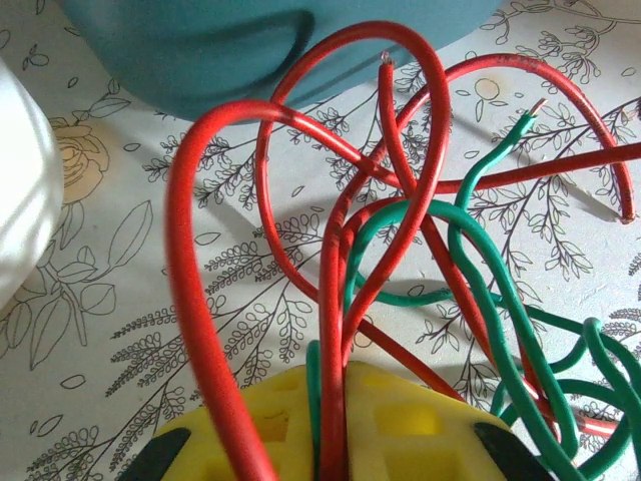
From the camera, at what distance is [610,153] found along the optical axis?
9.9cm

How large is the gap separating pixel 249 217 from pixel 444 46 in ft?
0.28

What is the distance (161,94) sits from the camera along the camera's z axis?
99mm

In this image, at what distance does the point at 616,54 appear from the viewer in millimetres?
146

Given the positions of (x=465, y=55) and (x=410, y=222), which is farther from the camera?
(x=465, y=55)

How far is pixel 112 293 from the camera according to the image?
0.333ft

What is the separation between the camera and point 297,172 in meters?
0.12

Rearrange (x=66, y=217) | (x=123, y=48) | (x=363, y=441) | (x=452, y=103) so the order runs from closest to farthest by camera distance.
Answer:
(x=363, y=441) < (x=123, y=48) < (x=66, y=217) < (x=452, y=103)

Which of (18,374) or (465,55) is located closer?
(18,374)

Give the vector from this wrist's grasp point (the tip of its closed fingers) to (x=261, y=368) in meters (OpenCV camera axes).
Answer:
(-0.018, -0.002, 0.006)

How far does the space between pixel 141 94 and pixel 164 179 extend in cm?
2.3

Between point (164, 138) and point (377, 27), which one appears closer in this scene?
point (377, 27)

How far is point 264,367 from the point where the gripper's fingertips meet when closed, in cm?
1.8

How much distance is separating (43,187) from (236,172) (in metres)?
0.05

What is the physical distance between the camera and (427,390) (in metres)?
0.07

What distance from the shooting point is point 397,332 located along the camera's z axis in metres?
0.11

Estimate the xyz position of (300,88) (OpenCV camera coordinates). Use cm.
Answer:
(-0.7, -4.4, 11.2)

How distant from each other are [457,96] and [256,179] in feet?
0.25

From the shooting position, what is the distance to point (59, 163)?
98 millimetres

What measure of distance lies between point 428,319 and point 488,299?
0.089 feet

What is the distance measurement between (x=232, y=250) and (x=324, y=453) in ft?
0.20

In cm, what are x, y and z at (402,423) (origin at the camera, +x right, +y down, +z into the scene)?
(1.3, 3.1, 6.7)

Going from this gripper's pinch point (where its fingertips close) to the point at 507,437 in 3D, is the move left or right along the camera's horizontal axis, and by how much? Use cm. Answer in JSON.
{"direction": "right", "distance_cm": 2.6}

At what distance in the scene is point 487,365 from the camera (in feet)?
0.35

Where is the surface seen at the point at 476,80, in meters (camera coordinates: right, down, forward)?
(0.053, -0.056, 0.136)

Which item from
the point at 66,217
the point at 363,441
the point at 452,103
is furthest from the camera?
the point at 452,103

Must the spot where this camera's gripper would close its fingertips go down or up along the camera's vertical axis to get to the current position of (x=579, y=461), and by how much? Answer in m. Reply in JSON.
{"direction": "down", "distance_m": 0.023}
